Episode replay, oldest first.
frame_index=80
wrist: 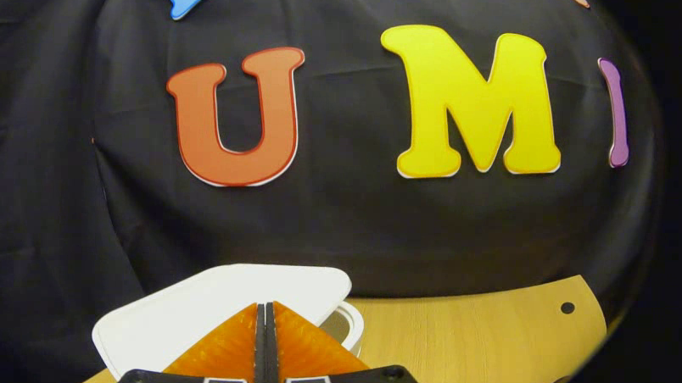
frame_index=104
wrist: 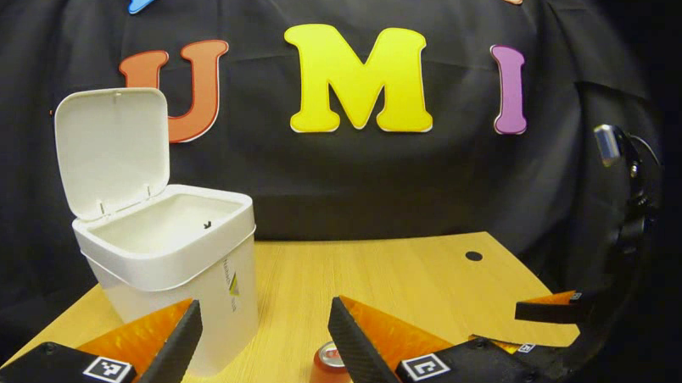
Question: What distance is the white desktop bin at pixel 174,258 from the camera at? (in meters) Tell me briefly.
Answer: Looks like 0.196 m.

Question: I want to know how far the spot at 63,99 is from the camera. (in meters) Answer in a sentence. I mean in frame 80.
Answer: It's 0.386 m away.

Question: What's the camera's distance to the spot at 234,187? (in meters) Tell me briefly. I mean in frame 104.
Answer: Roughly 0.609 m from the viewpoint.

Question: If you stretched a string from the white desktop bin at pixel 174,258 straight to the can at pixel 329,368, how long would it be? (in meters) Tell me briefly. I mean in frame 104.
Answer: Straight line: 0.227 m.

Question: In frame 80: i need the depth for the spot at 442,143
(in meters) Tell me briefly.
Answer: Roughly 0.424 m from the viewpoint.

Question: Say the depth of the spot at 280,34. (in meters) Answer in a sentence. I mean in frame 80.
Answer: Its depth is about 0.434 m.

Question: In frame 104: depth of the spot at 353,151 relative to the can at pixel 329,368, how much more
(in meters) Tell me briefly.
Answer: 0.370 m behind.

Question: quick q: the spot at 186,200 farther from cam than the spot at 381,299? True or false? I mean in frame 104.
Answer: false

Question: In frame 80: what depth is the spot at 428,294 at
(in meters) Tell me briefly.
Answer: Around 0.549 m.

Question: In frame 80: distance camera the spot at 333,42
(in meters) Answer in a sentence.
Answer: The depth is 0.424 m.

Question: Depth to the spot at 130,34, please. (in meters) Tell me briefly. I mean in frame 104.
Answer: 0.455 m.

